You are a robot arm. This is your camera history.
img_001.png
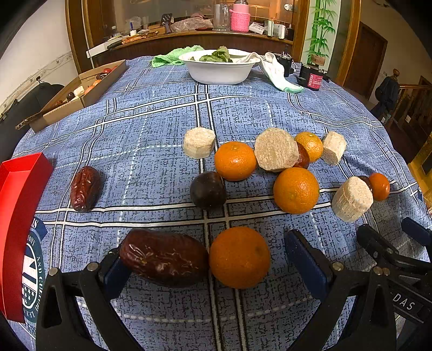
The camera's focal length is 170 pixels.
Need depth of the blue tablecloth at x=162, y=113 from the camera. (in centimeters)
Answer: approximately 20.1cm
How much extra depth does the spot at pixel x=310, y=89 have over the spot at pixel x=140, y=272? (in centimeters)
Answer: approximately 22.4cm
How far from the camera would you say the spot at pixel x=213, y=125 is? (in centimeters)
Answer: approximately 18.9cm
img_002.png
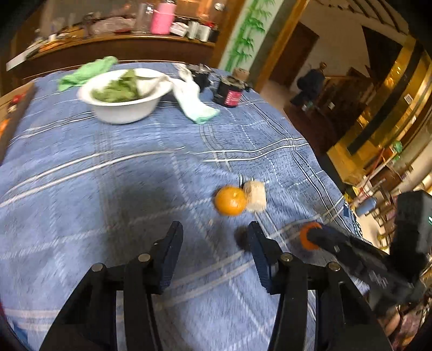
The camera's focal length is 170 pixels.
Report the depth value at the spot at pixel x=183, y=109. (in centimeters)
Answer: approximately 25.5cm
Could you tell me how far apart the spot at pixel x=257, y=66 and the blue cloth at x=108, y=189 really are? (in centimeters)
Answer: approximately 85.6cm
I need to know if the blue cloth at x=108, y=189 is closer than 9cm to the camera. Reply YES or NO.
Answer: NO
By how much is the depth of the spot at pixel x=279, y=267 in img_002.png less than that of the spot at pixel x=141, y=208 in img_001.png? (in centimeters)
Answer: 4.9cm
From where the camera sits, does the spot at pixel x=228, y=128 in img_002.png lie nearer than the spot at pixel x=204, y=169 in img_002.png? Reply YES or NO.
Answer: NO
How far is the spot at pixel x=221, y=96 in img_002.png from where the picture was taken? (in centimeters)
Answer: approximately 32.1cm
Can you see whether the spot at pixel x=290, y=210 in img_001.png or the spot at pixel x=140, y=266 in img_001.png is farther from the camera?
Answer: the spot at pixel x=290, y=210 in img_001.png
